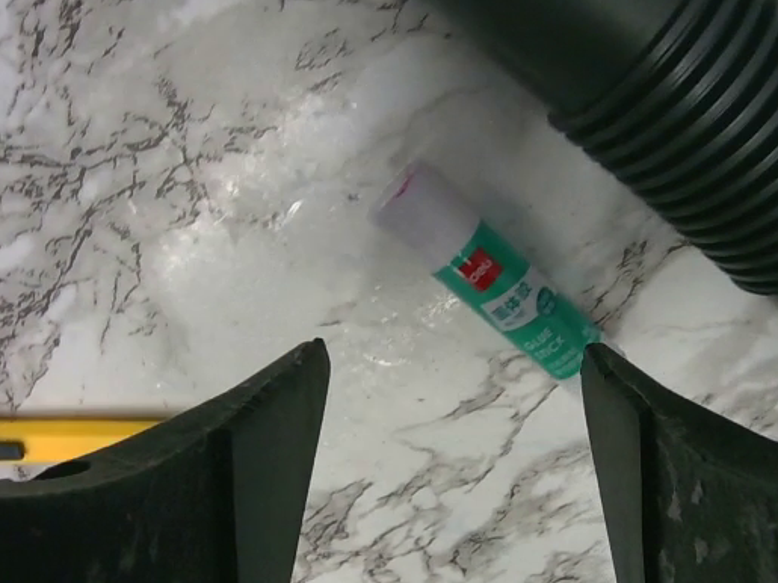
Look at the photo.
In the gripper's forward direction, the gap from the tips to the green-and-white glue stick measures 0.015 m.
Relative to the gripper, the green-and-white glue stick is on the right.
